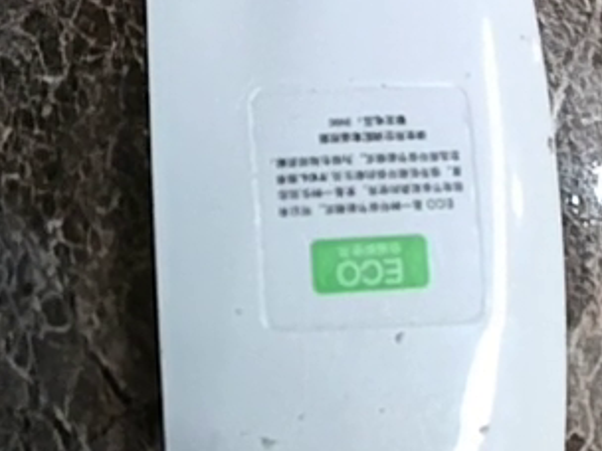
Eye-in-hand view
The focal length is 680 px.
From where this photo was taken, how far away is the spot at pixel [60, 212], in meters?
0.099
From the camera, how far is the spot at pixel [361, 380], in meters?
0.082
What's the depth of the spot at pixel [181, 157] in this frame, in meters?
0.084
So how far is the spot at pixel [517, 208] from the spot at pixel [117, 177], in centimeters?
5.8
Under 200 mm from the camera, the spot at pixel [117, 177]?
yes
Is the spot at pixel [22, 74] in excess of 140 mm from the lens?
no
